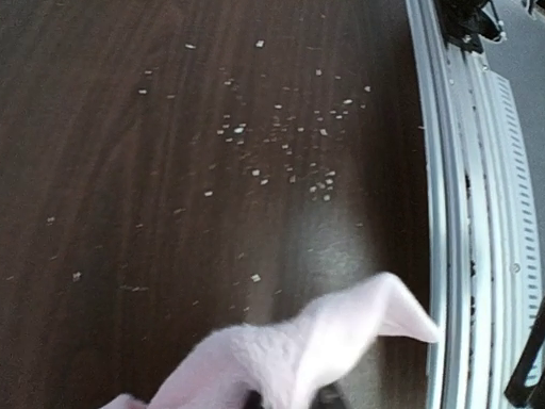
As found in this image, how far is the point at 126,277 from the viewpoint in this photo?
0.235 m

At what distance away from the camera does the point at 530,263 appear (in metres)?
0.321

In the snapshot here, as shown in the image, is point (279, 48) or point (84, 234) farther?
point (279, 48)

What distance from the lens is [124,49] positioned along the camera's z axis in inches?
11.48

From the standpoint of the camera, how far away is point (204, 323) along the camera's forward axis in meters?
0.238

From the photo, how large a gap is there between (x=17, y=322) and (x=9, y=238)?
6.3 centimetres

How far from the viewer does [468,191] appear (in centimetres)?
33.0

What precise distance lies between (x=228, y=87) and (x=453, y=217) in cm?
24.3

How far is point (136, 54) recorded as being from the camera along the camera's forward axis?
29.3 centimetres

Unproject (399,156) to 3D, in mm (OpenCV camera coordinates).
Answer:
(120, -46, 323)

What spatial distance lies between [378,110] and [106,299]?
0.292 meters

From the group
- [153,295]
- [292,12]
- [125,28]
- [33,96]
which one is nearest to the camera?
[153,295]

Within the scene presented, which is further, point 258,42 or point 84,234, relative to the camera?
point 258,42

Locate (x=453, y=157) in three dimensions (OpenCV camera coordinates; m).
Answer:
(0.189, -0.050, 0.339)

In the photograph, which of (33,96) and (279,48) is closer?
(33,96)

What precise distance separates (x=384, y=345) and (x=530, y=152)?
0.327m

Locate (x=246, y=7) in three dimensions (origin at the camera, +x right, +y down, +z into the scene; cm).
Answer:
(-3.0, -20.7, 34.0)

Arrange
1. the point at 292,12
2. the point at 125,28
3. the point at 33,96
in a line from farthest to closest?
the point at 292,12
the point at 125,28
the point at 33,96

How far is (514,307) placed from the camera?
11.82 inches

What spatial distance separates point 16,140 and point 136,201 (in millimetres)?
124

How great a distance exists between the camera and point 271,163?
289 mm

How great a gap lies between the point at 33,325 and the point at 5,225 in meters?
0.078

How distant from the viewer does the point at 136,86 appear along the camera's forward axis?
0.283 m
